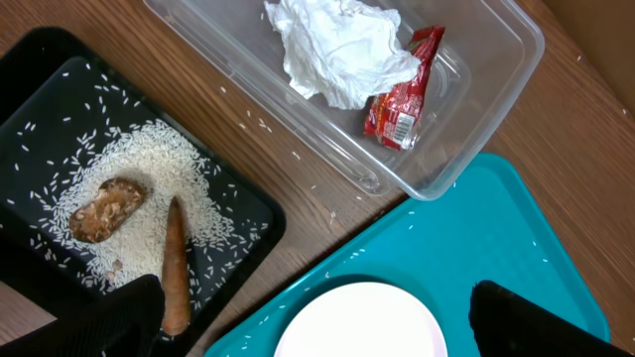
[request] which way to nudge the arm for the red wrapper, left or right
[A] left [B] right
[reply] B
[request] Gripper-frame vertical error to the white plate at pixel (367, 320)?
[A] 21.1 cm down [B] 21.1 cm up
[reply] A
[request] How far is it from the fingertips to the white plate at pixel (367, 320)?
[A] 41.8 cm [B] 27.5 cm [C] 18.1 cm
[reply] B
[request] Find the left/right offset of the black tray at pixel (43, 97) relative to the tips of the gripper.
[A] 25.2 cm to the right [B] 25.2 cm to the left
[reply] B
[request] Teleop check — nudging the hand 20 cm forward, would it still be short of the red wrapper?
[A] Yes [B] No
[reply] A
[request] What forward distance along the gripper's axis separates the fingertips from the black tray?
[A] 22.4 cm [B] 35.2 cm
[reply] A
